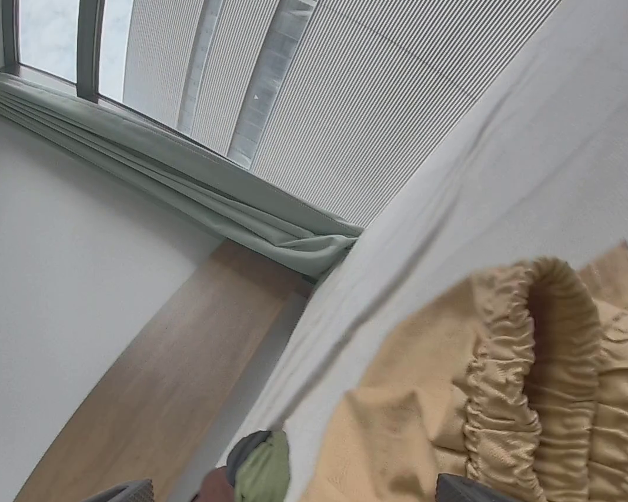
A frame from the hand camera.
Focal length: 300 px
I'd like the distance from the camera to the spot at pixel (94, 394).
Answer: About 74 cm.
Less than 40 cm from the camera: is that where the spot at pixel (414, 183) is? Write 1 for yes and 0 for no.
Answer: 0
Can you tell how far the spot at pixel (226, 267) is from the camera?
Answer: About 126 cm.
